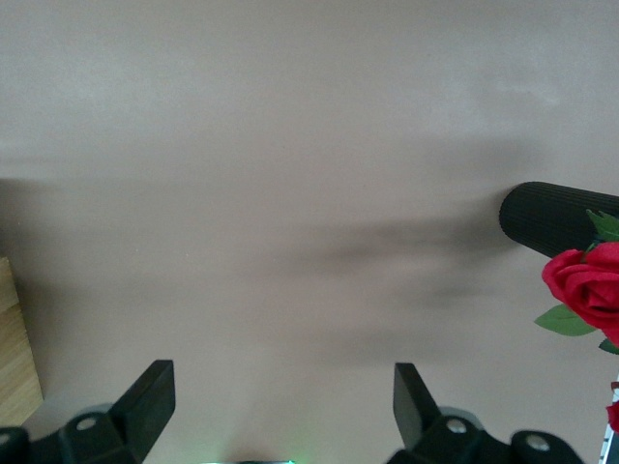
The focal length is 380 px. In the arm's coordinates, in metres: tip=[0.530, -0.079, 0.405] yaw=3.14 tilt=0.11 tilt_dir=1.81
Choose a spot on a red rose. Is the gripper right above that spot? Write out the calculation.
Red rose: pixel (590, 286)
Where the gripper would land: (294, 213)
Gap right in the image ≈ 0.185 m
Gap up in the image ≈ 0.009 m (as if seen from straight overhead; perspective puts the point's pixel below the landing spot)
Image right, in the arm's axes = (cos(yaw), sin(yaw)) = (cos(3.14), sin(3.14)) = (-1.000, 0.002)
Image up, in the arm's axes = (-sin(yaw), cos(yaw)) = (-0.002, -1.000)
Move = gap right * image right + gap up * image up = 0.185 * (-1.000, 0.002) + 0.009 * (-0.002, -1.000) = (-0.185, -0.009) m
Goal = tip + move = (0.530, -0.079) + (-0.185, -0.009) = (0.345, -0.088) m
Distance to move = sqrt((-0.185)^2 + (-0.009)^2) = 0.185 m
Lined up (within 0.02 m)? 0.185 >= 0.02, so no
